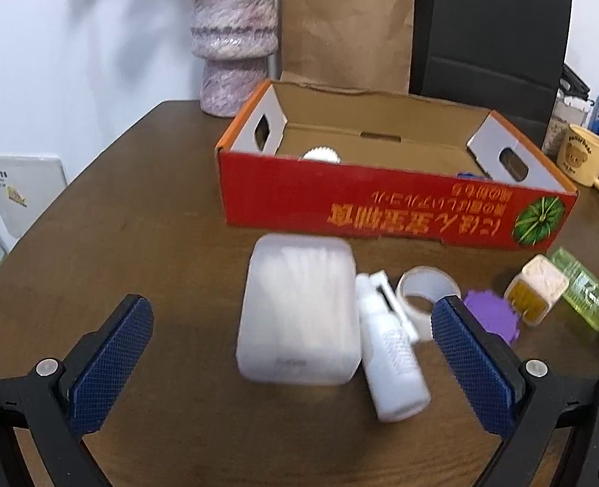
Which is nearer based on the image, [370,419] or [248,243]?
[370,419]

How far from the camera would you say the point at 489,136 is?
381 mm

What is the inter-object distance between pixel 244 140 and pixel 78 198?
191mm

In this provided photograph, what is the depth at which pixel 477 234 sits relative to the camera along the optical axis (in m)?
0.26

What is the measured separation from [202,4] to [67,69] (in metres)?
0.40

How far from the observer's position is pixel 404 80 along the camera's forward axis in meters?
0.44

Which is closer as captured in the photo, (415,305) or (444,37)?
(415,305)

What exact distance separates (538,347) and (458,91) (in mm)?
374

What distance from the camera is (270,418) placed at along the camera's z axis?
0.16 metres

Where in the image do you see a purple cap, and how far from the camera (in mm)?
(495,316), 192 mm

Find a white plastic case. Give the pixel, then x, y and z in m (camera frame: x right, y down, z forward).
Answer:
(298, 308), at (0.000, 0.034, 0.170)

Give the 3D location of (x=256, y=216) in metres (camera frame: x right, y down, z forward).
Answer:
(-0.035, -0.021, 0.266)

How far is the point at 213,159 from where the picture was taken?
0.36 m

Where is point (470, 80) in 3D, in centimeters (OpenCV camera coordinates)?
(25.3, -22.9, 39.2)

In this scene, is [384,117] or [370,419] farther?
[384,117]

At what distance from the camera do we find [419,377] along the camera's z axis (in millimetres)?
155

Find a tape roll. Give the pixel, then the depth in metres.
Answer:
[428,292], 0.221 metres

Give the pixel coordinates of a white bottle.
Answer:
(393, 359)

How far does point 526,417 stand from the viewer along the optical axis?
49 mm

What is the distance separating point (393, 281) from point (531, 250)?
16.2cm

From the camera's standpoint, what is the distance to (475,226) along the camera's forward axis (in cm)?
25.4

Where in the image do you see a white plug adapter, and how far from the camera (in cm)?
(534,292), 19.3 cm

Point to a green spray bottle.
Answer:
(585, 289)
